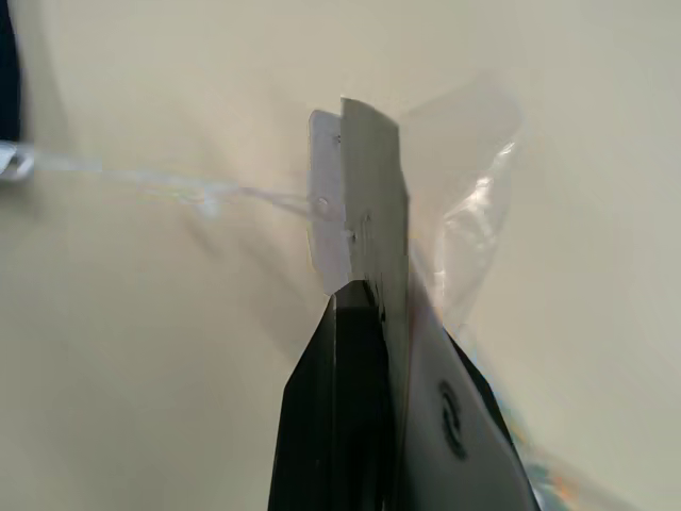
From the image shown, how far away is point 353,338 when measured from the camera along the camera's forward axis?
68 millimetres

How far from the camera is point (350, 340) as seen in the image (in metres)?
0.068

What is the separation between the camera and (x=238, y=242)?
155 millimetres

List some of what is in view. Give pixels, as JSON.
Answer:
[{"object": "grey-white tag", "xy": [367, 196]}]

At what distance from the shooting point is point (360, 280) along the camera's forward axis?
0.093 meters
